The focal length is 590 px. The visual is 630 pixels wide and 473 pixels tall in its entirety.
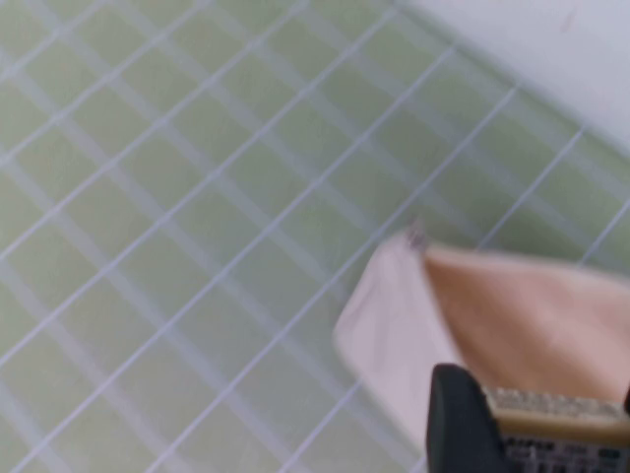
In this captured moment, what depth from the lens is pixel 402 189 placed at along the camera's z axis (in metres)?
0.36

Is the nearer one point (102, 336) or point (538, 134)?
point (102, 336)

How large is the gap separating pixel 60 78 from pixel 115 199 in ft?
0.32

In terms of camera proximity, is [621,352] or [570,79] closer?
[621,352]

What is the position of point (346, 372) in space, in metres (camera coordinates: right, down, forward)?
(0.021, 0.069, 0.315)

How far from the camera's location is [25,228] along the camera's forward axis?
342 mm

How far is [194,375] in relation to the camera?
31.2cm

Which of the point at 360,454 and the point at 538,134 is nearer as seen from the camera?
the point at 360,454

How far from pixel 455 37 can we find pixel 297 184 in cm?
14.9

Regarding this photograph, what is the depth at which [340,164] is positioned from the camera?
1.183 ft

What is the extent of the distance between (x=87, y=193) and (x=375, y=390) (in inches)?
7.90

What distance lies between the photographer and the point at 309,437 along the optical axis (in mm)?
304

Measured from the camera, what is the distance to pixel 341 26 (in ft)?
1.30

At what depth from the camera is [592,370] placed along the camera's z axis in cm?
29.0

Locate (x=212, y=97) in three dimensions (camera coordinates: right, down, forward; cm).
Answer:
(-6.0, -9.3, 37.6)

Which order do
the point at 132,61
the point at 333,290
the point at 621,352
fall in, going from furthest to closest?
the point at 132,61
the point at 333,290
the point at 621,352

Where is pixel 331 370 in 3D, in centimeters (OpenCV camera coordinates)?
(1.3, 6.8, 31.6)

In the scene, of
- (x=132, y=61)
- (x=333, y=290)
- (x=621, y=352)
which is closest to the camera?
(x=621, y=352)

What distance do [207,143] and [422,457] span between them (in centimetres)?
21.7

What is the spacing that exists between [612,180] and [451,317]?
0.14 m

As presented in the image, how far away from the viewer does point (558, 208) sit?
357 millimetres

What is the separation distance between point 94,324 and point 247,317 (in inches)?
3.23

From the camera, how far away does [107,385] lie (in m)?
0.31
